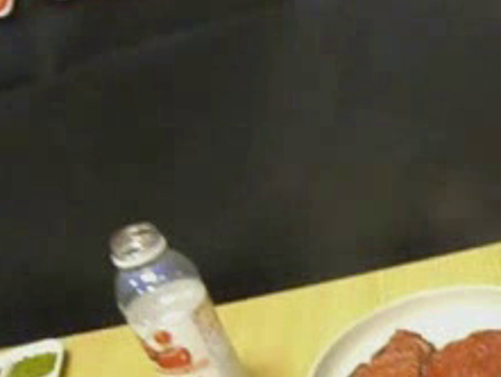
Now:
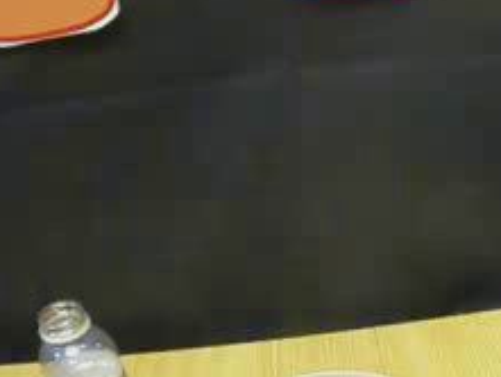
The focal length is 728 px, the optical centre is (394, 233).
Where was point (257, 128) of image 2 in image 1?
[334, 46]
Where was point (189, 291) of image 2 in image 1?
[284, 230]
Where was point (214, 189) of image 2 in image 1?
[299, 117]
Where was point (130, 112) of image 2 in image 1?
[202, 46]
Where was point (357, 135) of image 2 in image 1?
[440, 42]
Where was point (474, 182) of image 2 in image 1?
out of view
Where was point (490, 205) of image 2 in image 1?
out of view
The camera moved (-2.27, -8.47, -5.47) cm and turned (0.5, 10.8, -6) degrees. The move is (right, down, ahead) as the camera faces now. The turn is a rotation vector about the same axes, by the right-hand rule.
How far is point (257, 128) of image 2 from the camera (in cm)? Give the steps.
In image 1: (334, 46)
Lens distortion: too large to triangulate
Depth by eye: about 68.3 cm
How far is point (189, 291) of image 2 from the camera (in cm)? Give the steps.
In image 1: (284, 230)
Lens distortion: too large to triangulate
Depth by eye: about 76.1 cm
